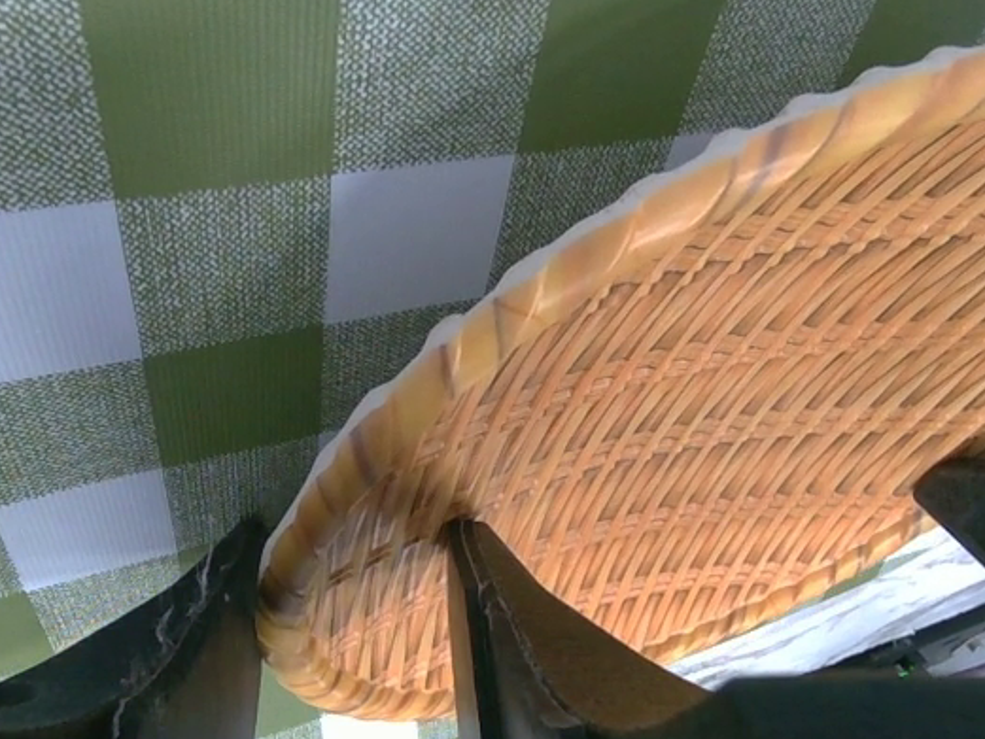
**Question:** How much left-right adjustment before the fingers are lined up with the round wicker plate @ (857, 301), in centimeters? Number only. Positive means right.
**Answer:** 8.4

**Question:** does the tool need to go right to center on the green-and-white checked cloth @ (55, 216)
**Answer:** No

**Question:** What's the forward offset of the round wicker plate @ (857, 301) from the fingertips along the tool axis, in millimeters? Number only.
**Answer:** 24

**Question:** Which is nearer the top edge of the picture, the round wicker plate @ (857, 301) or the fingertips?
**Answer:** The round wicker plate @ (857, 301)

